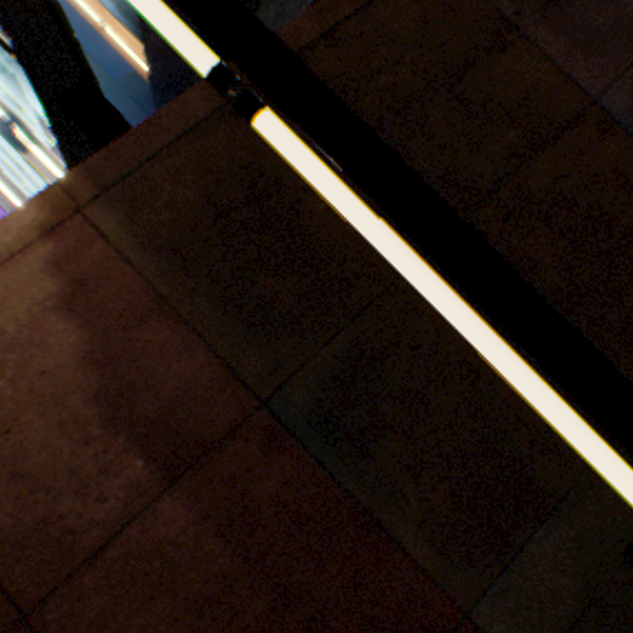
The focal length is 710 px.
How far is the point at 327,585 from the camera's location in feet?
11.7

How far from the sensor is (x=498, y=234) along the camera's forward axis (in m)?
4.30

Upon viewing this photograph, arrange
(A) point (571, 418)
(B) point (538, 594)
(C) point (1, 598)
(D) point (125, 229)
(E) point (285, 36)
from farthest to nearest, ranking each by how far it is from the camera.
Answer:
1. (E) point (285, 36)
2. (D) point (125, 229)
3. (B) point (538, 594)
4. (C) point (1, 598)
5. (A) point (571, 418)

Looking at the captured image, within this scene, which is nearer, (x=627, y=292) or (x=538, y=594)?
(x=538, y=594)

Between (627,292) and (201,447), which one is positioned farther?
(627,292)

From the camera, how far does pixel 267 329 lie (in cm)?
396

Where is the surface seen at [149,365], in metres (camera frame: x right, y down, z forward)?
(-0.86, 0.26, 3.84)

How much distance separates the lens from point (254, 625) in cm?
349

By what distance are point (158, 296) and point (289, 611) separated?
179 centimetres

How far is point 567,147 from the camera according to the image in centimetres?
455

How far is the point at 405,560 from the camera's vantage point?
365 centimetres

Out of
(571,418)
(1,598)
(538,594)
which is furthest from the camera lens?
(538,594)

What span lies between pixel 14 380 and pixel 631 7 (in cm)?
474

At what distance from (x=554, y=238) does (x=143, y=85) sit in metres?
41.1

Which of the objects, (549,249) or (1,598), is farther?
(549,249)

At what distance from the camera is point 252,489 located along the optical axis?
3689 mm

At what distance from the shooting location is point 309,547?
363 cm

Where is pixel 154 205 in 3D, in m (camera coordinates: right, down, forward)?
(-0.90, -0.62, 4.12)

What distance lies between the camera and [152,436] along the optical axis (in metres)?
3.72

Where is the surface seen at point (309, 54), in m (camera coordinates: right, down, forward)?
(-0.02, -1.65, 4.55)

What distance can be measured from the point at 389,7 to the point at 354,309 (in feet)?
7.03

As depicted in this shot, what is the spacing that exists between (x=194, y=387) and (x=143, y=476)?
1.69 feet

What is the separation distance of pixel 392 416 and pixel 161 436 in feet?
4.02
